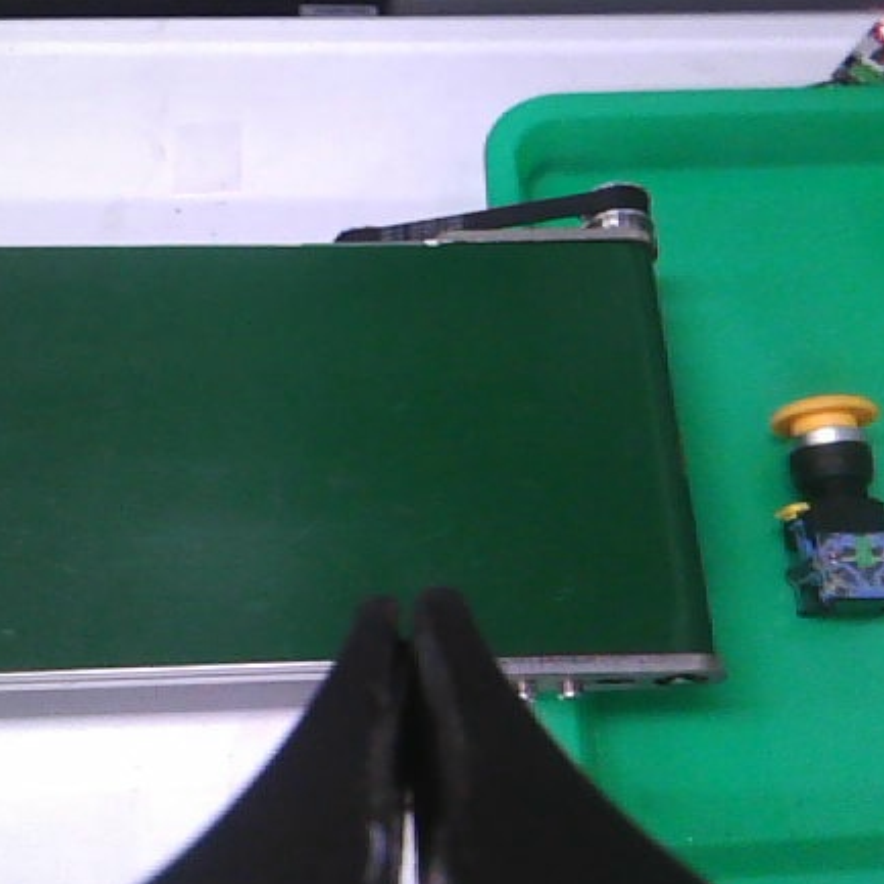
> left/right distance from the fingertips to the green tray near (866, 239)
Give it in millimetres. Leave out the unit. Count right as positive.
+199
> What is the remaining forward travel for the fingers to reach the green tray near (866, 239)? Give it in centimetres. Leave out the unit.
35.1
